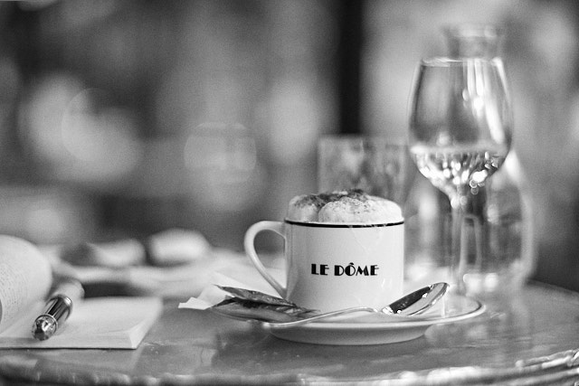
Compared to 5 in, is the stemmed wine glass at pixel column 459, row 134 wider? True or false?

false

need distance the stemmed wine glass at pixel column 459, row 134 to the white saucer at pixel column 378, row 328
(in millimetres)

My estimate is 185 mm.

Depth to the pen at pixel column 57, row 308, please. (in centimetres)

Approximately 77.5 cm.

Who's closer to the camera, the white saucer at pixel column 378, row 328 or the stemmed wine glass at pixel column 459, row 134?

The white saucer.

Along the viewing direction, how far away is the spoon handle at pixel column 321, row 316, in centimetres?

About 72.8 cm.

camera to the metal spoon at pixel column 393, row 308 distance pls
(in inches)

The camera is 30.5 in from the metal spoon at pixel column 393, row 308.

